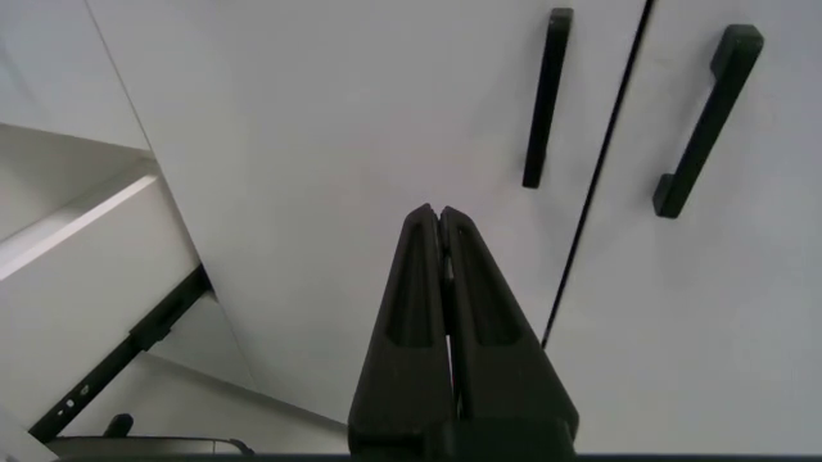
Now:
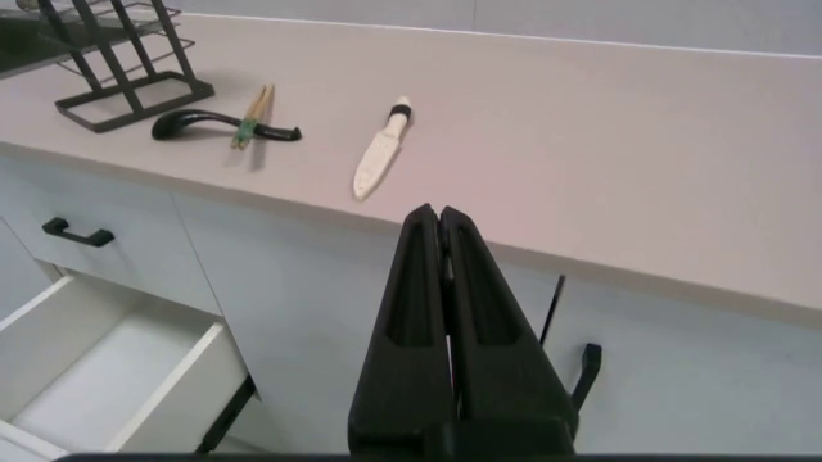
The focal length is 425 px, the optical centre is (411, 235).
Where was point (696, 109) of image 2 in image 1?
out of view
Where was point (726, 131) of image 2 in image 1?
out of view
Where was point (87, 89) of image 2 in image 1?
out of view
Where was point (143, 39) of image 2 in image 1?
out of view
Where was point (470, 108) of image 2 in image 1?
out of view
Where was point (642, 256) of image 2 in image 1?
out of view
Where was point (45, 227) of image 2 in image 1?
out of view
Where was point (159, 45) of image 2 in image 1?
out of view
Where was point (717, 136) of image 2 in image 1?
out of view
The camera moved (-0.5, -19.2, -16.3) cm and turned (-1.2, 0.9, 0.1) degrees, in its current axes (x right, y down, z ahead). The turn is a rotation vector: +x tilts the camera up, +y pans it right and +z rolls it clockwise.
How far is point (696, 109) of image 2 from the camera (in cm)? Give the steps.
In image 1: out of view, so can't triangulate
Depth: about 49.7 cm
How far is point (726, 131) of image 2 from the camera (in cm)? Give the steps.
In image 1: out of view, so can't triangulate
Depth: about 45.2 cm
